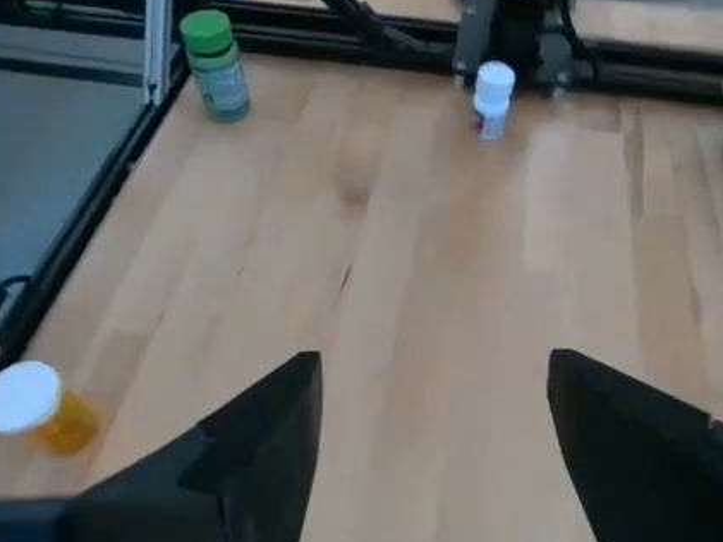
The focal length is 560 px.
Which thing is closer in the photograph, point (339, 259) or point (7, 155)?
point (339, 259)

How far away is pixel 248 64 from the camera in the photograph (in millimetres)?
648

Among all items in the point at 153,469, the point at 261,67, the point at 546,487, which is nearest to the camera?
the point at 153,469

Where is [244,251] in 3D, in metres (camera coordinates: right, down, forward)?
(-0.100, -0.017, 0.489)

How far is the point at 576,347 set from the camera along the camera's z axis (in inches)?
16.55

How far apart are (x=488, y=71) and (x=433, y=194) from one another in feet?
0.41

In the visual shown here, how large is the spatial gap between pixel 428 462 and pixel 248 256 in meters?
0.23

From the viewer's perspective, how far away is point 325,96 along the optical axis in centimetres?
60.8

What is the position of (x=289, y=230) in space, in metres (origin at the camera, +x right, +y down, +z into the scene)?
(-0.063, -0.036, 0.501)

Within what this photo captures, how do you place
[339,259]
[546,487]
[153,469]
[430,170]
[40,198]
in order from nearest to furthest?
[153,469] < [546,487] < [339,259] < [430,170] < [40,198]

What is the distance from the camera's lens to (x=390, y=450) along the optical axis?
1.250 ft

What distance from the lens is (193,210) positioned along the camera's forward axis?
520 millimetres

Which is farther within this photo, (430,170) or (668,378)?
(430,170)

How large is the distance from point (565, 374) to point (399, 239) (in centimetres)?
39.4

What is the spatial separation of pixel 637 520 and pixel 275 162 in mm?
512

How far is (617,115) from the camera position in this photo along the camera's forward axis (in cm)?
57.6

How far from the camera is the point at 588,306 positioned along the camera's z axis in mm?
441

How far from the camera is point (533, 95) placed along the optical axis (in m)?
0.60

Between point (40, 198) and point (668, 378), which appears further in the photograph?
point (40, 198)

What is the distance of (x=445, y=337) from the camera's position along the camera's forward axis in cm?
43.1

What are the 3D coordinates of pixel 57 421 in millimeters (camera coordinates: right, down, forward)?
(-192, 95, 360)

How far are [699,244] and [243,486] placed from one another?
0.52 m

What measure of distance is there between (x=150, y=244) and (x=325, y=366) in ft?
0.66
